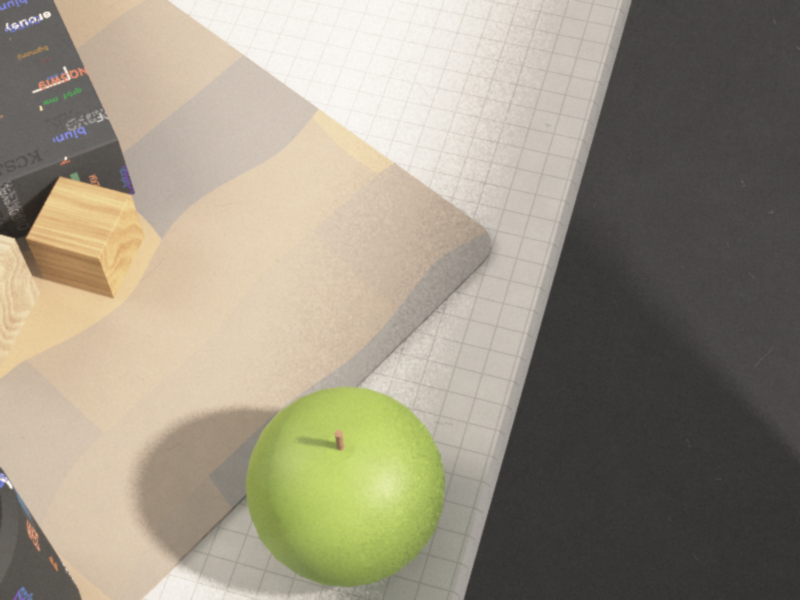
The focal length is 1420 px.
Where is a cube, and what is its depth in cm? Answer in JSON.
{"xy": [86, 236], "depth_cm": 52.5}
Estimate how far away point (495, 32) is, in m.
0.612
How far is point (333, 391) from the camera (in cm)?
46.7
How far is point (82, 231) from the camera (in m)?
0.526
